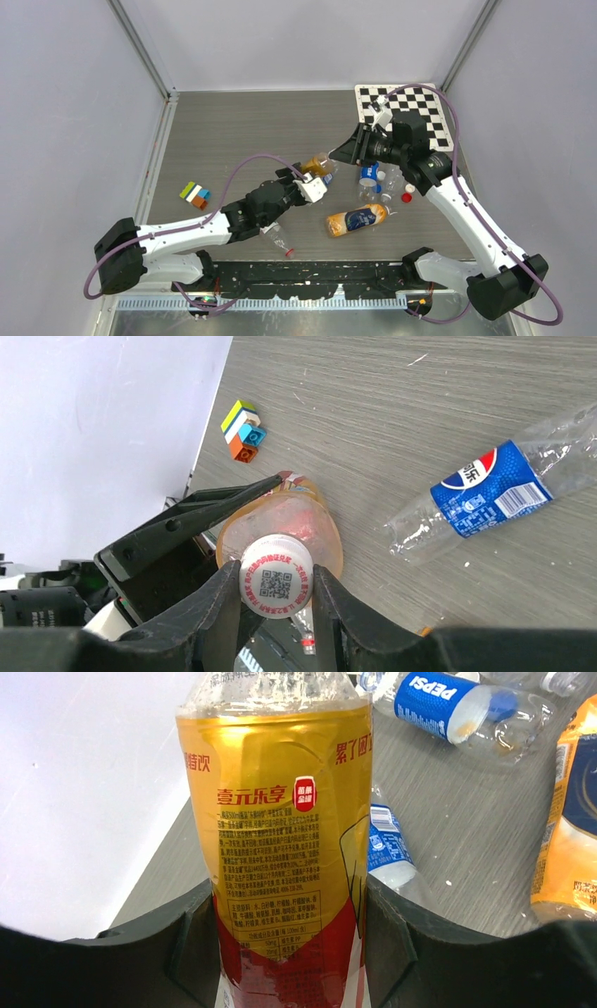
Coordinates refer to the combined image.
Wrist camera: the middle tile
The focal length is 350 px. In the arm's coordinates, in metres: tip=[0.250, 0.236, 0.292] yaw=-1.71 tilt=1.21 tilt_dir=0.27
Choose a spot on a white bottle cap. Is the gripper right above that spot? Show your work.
White bottle cap: pixel (276, 576)
Going straight down, the gripper lands at: (488, 579)
Offset right in the picture ≈ 0.012 m (measured parallel to the ground, though from here the point appears left of the landing spot)
Offset up in the picture ≈ -0.003 m
Picture right, in the arm's axes = (cos(yaw), sin(yaw)) = (cos(-1.71), sin(-1.71)) = (-0.139, -0.990)
Picture up, in the arm's axes = (-sin(yaw), cos(yaw)) = (0.990, -0.139)
Move = offset right * picture right + offset up * picture up = 0.012 * (-0.139, -0.990) + (-0.003) * (0.990, -0.139) = (-0.005, -0.011) m
New position = tip + move = (0.250, 0.236) + (-0.005, -0.011) = (0.245, 0.225) m
Distance to move = sqrt((-0.005)^2 + (-0.011)^2) = 0.012 m
Lined up (within 0.02 m)? 0.012 < 0.02, so yes
